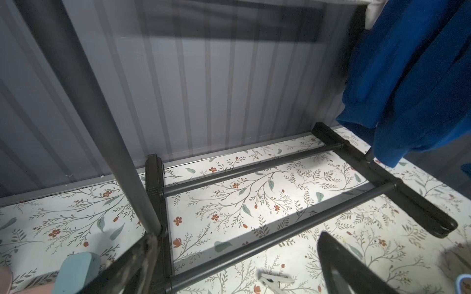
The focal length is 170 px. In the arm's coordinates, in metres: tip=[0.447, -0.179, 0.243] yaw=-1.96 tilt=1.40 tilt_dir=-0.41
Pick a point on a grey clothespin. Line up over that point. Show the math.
Grey clothespin: pixel (276, 279)
Where the gripper would land: below the picture
Gap right in the picture ≈ 0.088 m
Gap up in the picture ≈ 0.050 m
Picture right, in the arm's axes = (cos(yaw), sin(yaw)) = (cos(-1.96), sin(-1.96)) = (-0.379, -0.925)
Picture up, in the arm's axes = (-sin(yaw), cos(yaw)) = (0.925, -0.379)
Move = gap right × picture right + gap up × picture up = 0.088 × (-0.379, -0.925) + 0.050 × (0.925, -0.379) = (0.013, -0.100) m
Target = tip + move = (0.447, -0.179) + (0.013, -0.100) = (0.460, -0.279) m
Distance to move = √(0.013² + (-0.100)²) = 0.101 m
Lined up to begin with (within 0.02 m)? 0.101 ≥ 0.02, so no
